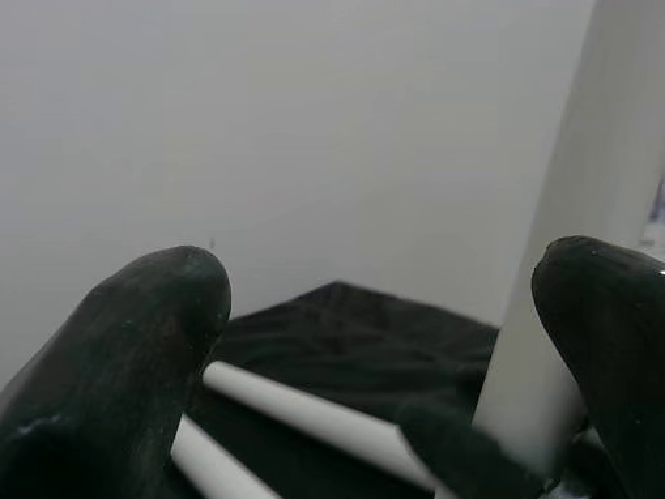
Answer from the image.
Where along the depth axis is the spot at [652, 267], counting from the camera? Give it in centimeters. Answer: That's 7.4 centimeters.
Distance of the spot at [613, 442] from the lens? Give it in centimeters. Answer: Close to 7.7 centimeters.
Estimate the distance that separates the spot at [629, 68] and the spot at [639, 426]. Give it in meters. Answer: Around 0.121 meters, point to point.
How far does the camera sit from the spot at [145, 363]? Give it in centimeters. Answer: The camera is 6.7 centimeters from the spot at [145, 363].
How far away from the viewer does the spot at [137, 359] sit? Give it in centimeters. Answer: I'd say 6.6 centimeters.
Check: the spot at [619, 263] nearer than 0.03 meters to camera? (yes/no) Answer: no
